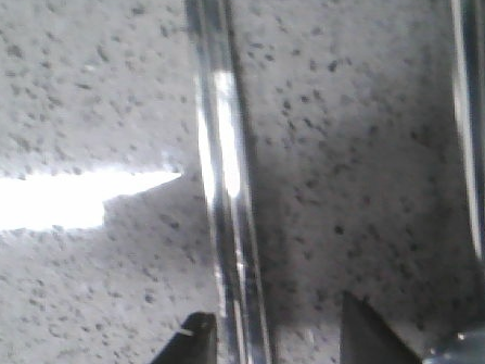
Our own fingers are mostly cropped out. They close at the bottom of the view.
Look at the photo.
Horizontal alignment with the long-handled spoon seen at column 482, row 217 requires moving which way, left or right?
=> right
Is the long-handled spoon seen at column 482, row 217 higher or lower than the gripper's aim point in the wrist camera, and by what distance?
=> 1.8 cm up
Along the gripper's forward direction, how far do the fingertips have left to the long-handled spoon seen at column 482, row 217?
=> 3.3 cm
